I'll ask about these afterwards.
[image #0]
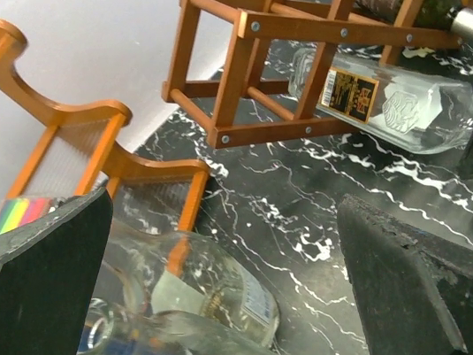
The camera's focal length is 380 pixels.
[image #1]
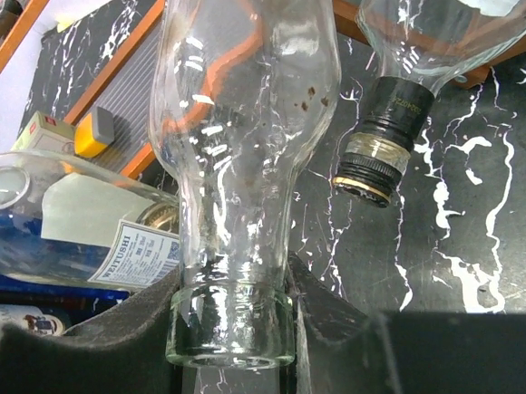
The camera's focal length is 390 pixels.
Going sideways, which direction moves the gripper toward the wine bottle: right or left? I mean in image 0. right
